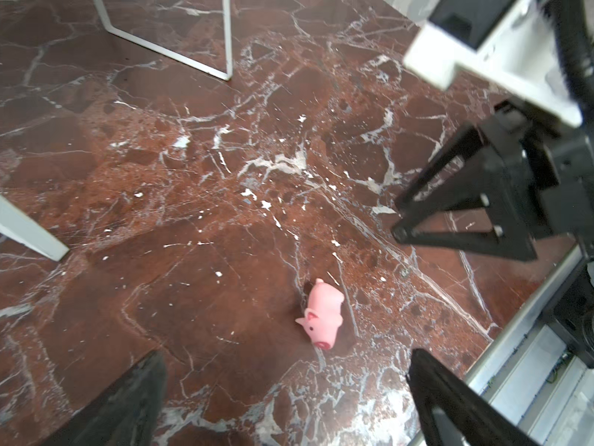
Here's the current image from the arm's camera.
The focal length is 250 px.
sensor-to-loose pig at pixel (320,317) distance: 8 in.
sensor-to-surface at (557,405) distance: 9 in.
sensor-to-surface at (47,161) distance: 10 in.
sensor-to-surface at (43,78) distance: 12 in.
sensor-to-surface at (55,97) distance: 11 in.
